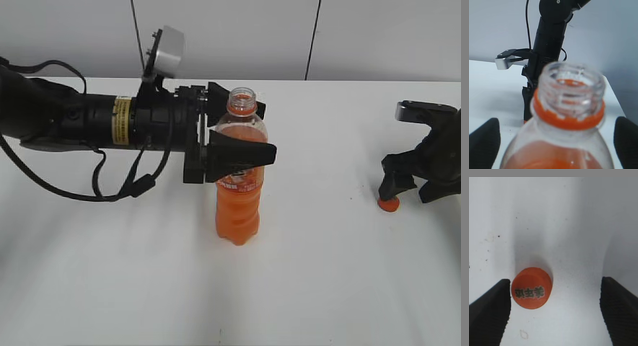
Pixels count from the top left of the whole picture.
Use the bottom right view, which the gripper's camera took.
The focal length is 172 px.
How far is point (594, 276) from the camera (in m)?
0.12
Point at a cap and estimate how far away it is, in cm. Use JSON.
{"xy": [531, 287], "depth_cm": 12.2}
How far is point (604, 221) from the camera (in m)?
0.11
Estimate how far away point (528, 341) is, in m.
0.15
